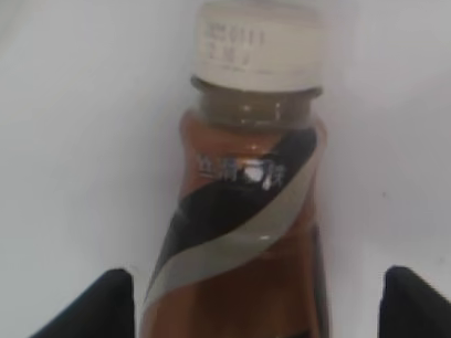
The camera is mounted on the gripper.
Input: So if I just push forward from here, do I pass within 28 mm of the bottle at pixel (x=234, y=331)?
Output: Yes.
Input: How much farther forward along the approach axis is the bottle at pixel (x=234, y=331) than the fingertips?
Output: Around 1.0 cm.
